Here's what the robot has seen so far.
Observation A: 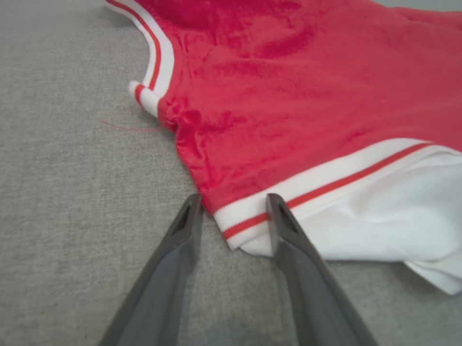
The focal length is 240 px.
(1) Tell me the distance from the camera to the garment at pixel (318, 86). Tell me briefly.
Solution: Roughly 15.0cm from the viewpoint.
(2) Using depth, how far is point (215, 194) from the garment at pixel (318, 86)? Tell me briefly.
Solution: Somewhere around 10.1cm.
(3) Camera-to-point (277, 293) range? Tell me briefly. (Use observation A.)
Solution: Roughly 8.6cm from the viewpoint.
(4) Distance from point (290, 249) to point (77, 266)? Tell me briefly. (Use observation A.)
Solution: roughly 7.6cm
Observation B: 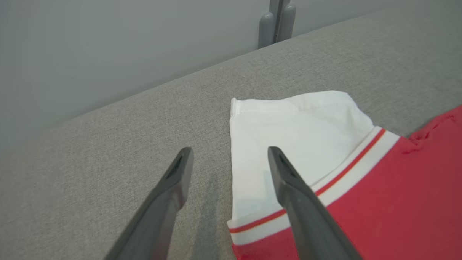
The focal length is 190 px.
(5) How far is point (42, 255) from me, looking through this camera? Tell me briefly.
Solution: Point (42, 255) sits about 14.9cm away.
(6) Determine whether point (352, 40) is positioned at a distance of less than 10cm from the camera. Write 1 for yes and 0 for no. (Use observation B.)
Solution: 0
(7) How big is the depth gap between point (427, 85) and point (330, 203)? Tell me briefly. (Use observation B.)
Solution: It's 6.1cm farther away.
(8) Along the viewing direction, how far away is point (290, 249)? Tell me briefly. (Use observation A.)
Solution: It's roughly 7.4cm from the lens.
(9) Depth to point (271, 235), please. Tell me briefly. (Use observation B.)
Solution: I'd estimate 13.1cm.
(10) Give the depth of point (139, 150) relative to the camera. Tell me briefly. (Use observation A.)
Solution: It's about 11.7cm away.
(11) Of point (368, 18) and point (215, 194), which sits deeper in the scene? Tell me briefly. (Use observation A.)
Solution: Point (368, 18) sits farther back.
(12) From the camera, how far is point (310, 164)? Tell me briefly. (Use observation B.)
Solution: 15.6cm, roughly.
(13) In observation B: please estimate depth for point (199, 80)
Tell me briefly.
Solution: Somewhere near 24.0cm.
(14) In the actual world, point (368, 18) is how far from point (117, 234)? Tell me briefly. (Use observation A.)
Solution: I get 24.2cm.
